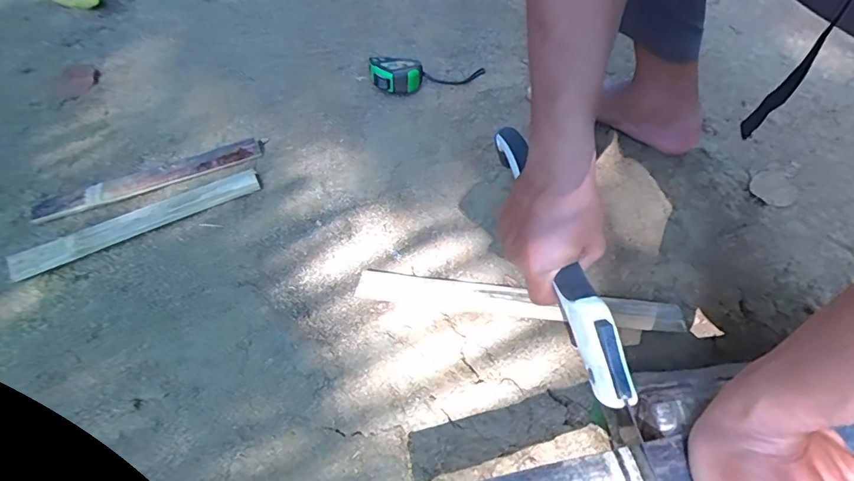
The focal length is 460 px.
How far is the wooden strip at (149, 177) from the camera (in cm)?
63.3
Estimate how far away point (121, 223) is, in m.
0.58
